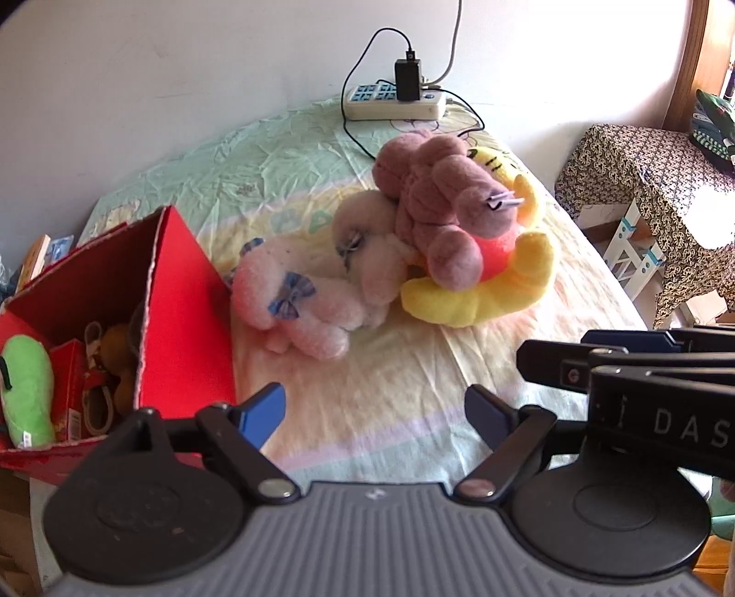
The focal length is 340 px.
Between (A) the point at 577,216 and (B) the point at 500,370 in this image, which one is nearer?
(B) the point at 500,370

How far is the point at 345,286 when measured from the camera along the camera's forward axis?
0.893ft

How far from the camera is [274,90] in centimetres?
53.4

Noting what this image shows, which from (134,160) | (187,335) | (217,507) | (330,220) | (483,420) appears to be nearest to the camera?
(217,507)

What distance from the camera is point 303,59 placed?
0.497 m

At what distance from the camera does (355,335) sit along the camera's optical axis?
11.74 inches

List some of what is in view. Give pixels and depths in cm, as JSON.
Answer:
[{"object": "red cardboard box", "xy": [179, 331], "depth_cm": 21.1}]

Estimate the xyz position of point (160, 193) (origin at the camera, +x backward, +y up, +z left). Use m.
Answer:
(-0.484, 0.195, 0.381)

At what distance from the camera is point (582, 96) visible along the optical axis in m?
0.666

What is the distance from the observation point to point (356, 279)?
0.278m

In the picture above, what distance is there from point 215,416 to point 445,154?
8.66 inches

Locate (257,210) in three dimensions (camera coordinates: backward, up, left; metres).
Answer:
(-0.412, 0.122, 0.157)

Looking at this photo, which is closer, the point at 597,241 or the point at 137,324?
the point at 137,324

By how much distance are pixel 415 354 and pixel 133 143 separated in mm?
673

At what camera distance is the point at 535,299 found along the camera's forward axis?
24.5 centimetres

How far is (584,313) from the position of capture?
0.928 ft

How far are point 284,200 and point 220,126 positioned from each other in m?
0.320

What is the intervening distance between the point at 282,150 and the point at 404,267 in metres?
0.355
